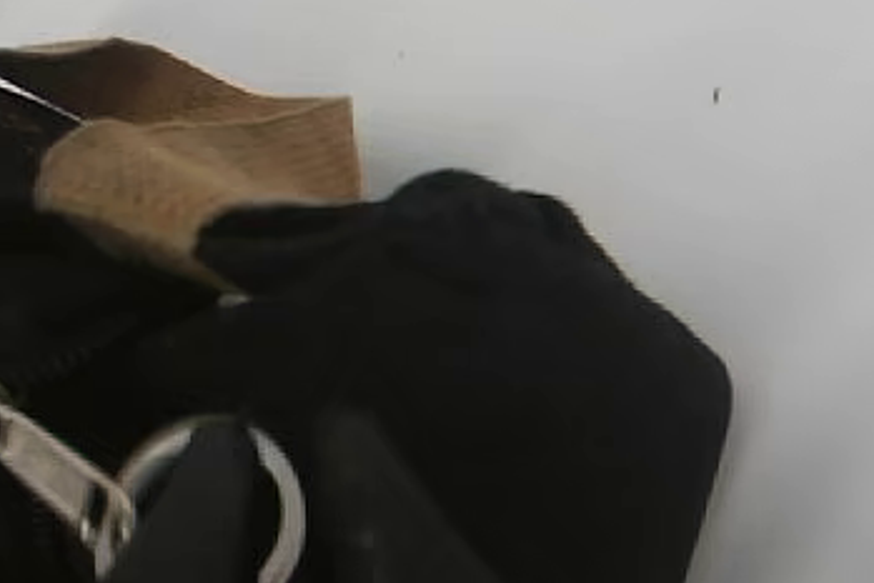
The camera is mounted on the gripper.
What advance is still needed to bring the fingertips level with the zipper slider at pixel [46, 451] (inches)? 1.1 inches
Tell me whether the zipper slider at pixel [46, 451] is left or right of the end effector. Left
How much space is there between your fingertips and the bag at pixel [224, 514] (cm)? 2.5 centimeters
